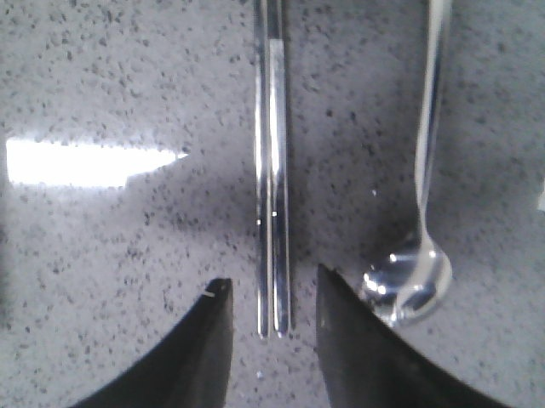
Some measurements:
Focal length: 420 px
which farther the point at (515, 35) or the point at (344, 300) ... The point at (515, 35)
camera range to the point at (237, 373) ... 18.2 centimeters
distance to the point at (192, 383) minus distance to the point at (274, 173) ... -9.1 centimeters
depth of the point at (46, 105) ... 14.8 centimeters
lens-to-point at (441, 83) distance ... 15.7 centimeters
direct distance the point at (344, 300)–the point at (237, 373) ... 10.6 centimeters
